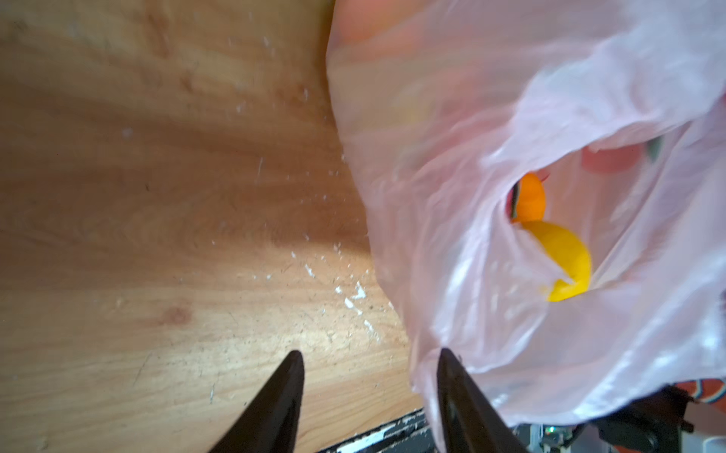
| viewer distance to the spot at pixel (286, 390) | 8 centimeters |
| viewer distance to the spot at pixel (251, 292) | 19 centimeters |
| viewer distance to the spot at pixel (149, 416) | 16 centimeters |
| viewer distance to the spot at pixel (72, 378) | 14 centimeters |
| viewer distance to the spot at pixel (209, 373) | 17 centimeters |
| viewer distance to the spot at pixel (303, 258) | 21 centimeters |
